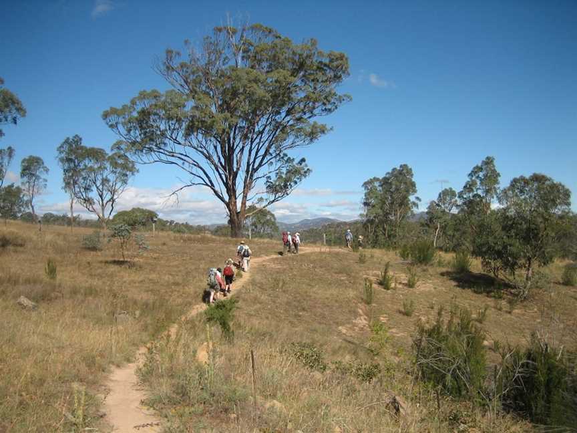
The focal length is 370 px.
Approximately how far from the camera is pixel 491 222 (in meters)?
18.0

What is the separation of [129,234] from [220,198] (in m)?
13.3

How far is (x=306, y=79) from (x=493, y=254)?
20263 mm

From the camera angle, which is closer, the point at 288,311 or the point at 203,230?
the point at 288,311

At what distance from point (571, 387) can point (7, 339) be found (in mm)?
9120

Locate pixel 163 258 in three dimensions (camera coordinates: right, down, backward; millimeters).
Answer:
(-6946, 2352, -20281)

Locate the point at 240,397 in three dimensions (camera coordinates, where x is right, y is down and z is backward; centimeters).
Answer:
(-63, 237, -479)

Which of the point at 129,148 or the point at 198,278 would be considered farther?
the point at 129,148

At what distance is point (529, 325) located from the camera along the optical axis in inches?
549

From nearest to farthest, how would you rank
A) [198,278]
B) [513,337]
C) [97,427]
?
[97,427] → [513,337] → [198,278]

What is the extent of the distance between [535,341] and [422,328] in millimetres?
2708

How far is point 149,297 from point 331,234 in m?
30.8

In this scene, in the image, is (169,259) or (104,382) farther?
(169,259)

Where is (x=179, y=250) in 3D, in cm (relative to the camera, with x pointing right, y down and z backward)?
(-689, 218, -2322)

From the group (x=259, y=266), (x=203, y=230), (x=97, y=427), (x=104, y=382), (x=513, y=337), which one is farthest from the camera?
(x=203, y=230)

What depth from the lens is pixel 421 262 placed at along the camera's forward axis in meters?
22.2

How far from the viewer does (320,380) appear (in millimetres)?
6117

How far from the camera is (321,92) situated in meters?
30.6

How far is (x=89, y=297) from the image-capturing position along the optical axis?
1102cm

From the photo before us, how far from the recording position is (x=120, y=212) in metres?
34.5

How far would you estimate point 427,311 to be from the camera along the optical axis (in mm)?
15156

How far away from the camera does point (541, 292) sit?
1716 centimetres

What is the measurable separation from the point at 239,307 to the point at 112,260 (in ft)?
29.4
